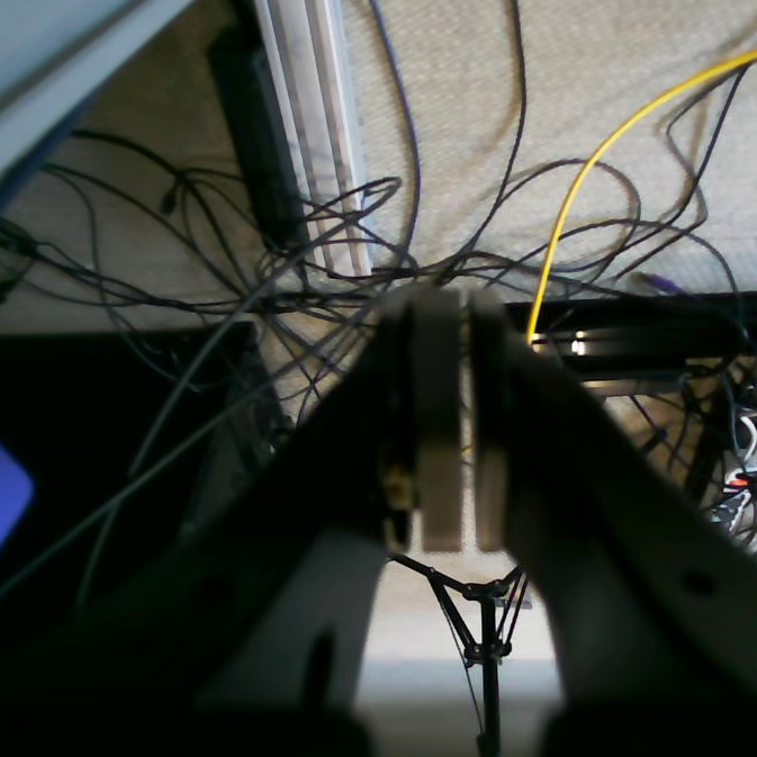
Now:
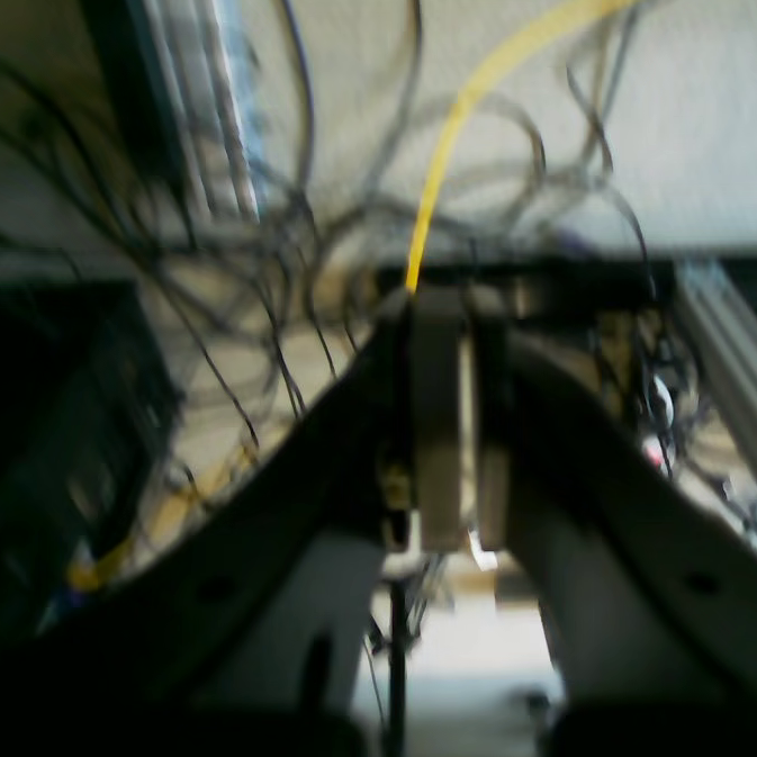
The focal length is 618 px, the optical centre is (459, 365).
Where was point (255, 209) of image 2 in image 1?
[366, 262]
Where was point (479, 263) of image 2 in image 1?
[572, 305]
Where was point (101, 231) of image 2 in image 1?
[224, 283]
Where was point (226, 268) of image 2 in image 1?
[334, 313]
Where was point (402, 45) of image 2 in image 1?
[507, 115]
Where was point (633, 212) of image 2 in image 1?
[726, 257]
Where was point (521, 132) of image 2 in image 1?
[618, 185]
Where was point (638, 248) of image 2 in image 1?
[729, 291]
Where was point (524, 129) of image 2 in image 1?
[621, 182]
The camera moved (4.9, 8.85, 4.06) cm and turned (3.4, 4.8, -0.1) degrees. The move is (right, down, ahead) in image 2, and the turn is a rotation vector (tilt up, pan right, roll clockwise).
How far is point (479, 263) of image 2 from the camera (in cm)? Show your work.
Match in image 1: (572, 305)
Lens distortion: small
Without the rotation = (572, 305) rotated by (-3.4, -4.8, 0.1) degrees = (519, 343)
Disparity in y = 343 - 263 = 80 px
Pixels from centre = 343 - 365 = -22 px
Depth = (focal length × move down - pixels from centre × move ahead) / disparity = (618 × 8.85 - (-22) × 4.06) / 80 = (5469.3 - (-89.32)) / 80 = 5558.62 / 80 = 69.5 cm
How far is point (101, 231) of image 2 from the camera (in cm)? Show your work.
Match in image 1: (224, 283)
Lens distortion: small
Without the rotation = (224, 283) rotated by (-3.4, -4.8, 0.1) degrees = (164, 317)
Disparity in y = 317 - 231 = 86 px
Pixels from centre = 317 - 365 = -48 px
Depth = (focal length × move down - pixels from centre × move ahead) / disparity = (618 × 8.85 - (-48) × 4.06) / 86 = (5469.3 - (-194.88)) / 86 = 5664.18 / 86 = 65.9 cm
